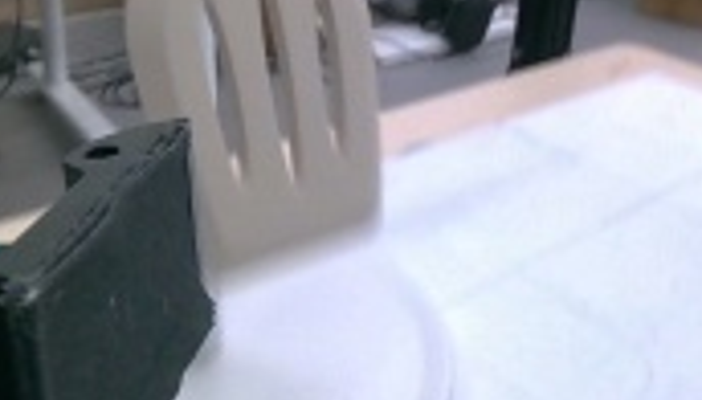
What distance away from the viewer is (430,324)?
399 mm

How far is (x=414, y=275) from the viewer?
1.477ft

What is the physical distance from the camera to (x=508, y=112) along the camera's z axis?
636 millimetres

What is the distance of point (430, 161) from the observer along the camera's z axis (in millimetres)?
561

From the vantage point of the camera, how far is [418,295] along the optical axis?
41.6cm

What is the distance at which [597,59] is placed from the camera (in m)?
0.782

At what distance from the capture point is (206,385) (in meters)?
0.360

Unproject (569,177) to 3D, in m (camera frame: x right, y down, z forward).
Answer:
(0.138, -0.014, 0.548)

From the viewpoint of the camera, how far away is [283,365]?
372mm

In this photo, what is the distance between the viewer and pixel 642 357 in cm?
39.9
